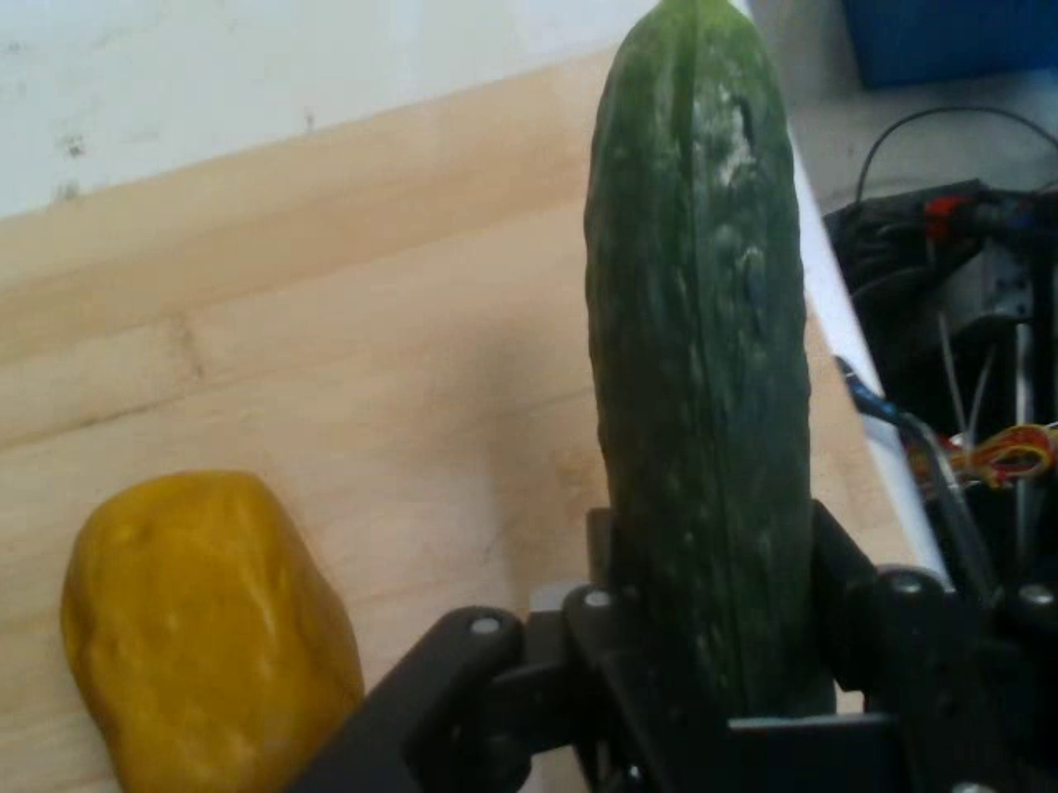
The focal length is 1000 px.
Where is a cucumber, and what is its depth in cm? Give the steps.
Location: (696, 280)
Edge pixels: (593, 367), (804, 352)
Size in pixels = sqrt((804 - 593)**2 + (367 - 352)**2) = 212 px
Real size ~ 3.2 cm
Distance = focal length * real size / size in pixels = 1000 * 3.2 / 212 = 15.1 cm
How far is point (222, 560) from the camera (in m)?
0.238
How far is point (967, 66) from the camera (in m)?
0.973
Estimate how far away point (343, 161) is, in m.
0.324
